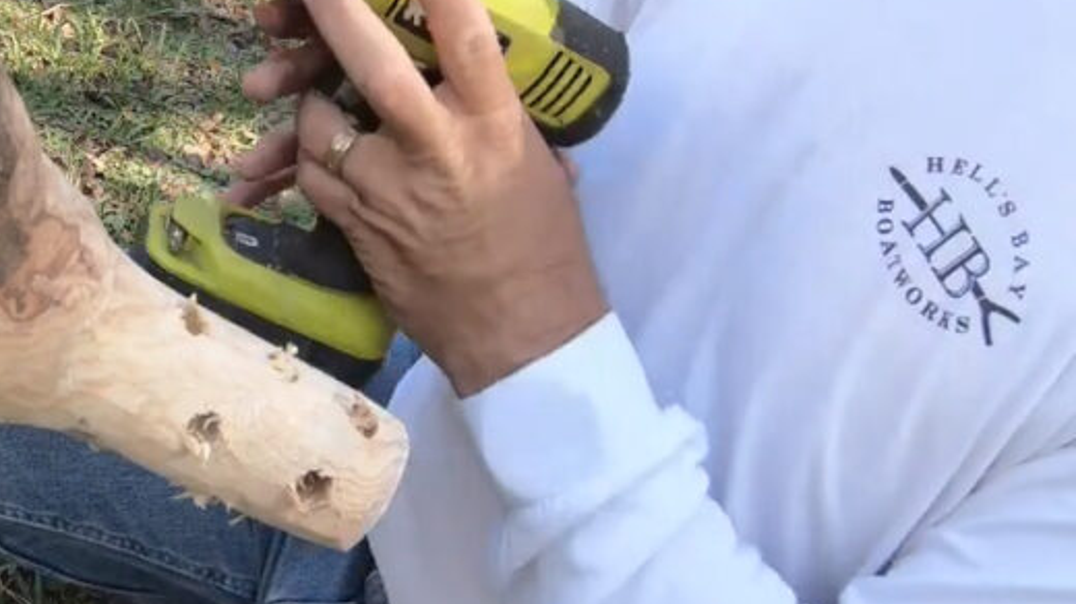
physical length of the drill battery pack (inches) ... 4.4
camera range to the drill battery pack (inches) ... 31.2
